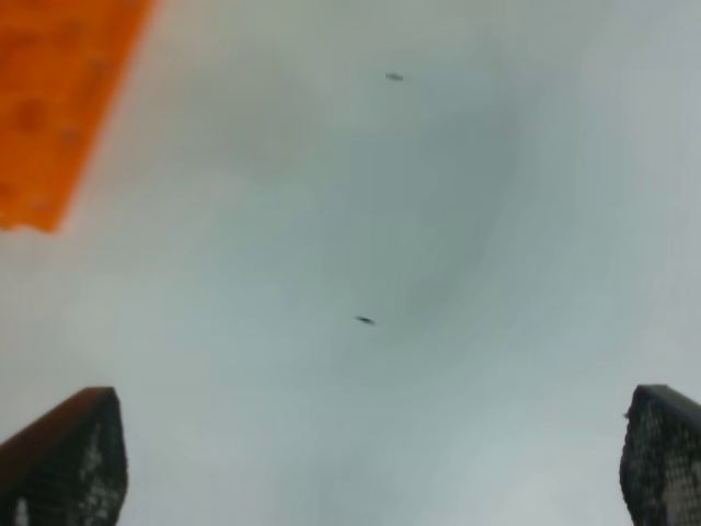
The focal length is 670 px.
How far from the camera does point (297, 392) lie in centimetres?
34.9

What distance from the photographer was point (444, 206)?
1.151 feet

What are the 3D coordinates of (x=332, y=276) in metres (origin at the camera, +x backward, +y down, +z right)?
(-0.349, 0.007, -0.011)

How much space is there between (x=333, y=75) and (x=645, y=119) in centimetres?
16.6

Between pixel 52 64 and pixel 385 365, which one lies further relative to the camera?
pixel 385 365

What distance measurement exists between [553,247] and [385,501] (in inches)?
6.33

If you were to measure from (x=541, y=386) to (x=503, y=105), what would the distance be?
14.9cm

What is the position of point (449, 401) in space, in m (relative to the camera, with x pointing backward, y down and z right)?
(-0.353, 0.073, 0.051)

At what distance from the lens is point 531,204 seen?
353 mm

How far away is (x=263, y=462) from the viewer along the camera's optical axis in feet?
1.145

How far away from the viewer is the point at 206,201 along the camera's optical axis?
1.131 ft

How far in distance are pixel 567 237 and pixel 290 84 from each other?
0.544 ft

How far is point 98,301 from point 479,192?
20.5 cm

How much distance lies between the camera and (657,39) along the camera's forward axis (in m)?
0.355

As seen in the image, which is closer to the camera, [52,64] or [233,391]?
[52,64]

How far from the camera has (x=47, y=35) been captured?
300 mm

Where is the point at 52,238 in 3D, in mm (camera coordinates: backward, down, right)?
(-341, -13, -152)

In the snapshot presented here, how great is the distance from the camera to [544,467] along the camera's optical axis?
0.357m

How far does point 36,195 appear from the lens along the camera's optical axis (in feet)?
1.085

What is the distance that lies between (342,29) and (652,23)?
0.163 m

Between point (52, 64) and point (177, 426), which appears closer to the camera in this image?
point (52, 64)
